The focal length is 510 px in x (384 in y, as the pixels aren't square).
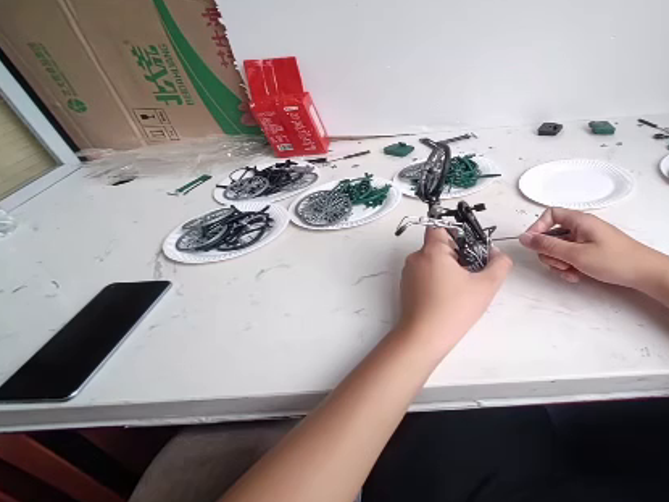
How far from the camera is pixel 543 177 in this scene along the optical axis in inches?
25.00

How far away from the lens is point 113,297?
67.6cm

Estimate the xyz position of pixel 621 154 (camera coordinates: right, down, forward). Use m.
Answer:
(0.406, -0.174, 0.639)

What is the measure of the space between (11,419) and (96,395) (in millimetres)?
92

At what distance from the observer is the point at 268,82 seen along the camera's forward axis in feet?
2.64

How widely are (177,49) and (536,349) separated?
791mm

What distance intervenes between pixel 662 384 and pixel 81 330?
55.8 centimetres

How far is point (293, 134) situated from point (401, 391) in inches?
23.56

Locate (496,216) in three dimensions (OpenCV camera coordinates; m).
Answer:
(0.189, -0.050, 0.582)

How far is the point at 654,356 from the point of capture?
0.39 metres

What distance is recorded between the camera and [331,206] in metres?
0.70

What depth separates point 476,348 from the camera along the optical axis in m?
0.45

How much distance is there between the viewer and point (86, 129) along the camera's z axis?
3.457ft

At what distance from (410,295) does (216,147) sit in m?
0.57

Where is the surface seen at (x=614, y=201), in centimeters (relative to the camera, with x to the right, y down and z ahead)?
(33.7, -7.2, 55.9)

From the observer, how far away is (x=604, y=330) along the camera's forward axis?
42.4cm

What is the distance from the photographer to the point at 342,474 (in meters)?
0.40
